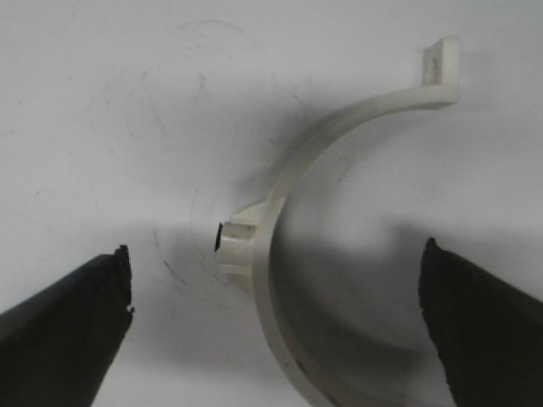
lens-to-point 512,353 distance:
72 mm
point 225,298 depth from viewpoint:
160 mm
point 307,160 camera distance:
145 mm
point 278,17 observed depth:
154 mm
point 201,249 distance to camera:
159 mm
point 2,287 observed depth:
164 mm
